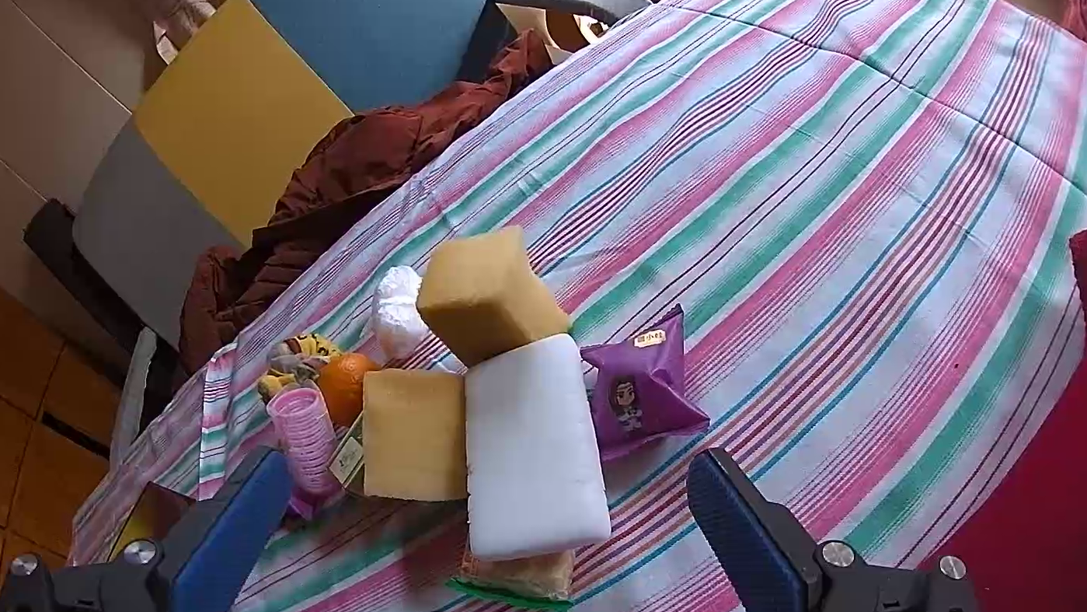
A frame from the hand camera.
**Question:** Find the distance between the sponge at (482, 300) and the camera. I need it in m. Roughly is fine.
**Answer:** Close to 0.21m.

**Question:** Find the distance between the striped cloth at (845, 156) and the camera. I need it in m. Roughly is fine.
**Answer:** Close to 0.21m.

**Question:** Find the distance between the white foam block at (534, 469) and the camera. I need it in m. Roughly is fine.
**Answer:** Close to 0.19m.

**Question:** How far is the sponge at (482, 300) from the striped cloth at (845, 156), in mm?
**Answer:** Just about 229mm.

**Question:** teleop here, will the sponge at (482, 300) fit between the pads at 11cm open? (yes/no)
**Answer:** yes

